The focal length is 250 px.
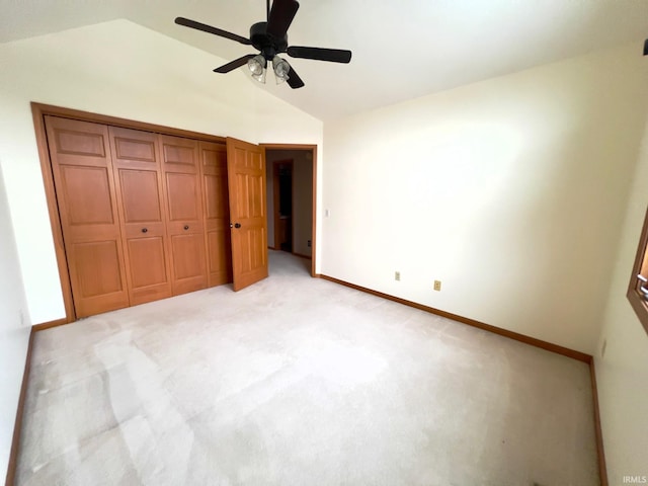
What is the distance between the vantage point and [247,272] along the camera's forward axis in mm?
3523

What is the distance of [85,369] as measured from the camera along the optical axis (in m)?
1.81

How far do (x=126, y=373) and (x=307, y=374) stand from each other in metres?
1.27

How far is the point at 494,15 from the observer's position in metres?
1.61

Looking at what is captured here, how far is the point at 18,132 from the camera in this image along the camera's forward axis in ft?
6.87

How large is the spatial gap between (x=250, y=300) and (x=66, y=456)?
6.31 ft

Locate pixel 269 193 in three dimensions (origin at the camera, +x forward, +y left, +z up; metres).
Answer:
(5.88, 1.26, 1.14)

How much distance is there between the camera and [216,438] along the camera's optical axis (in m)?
1.31

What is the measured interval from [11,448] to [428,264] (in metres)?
3.13

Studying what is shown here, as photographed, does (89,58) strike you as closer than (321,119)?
Yes

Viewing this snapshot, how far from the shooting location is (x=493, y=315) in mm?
2402

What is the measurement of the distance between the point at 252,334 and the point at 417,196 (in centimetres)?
219

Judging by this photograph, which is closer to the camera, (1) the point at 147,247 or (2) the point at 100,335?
(2) the point at 100,335

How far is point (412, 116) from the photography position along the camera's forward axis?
2.71 meters

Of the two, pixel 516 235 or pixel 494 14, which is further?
pixel 516 235

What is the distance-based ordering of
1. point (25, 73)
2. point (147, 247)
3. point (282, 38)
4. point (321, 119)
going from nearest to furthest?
1. point (282, 38)
2. point (25, 73)
3. point (147, 247)
4. point (321, 119)

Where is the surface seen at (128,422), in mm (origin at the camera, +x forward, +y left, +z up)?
(1396, 1078, -989)

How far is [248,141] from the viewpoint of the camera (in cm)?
346

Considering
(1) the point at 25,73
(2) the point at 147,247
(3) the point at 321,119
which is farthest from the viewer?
(3) the point at 321,119

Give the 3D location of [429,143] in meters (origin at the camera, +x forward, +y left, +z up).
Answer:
(2.61, -1.09, 1.03)

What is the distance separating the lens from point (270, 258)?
17.0 feet

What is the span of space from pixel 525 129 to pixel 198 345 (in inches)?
127

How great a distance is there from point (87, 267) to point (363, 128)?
11.1 ft
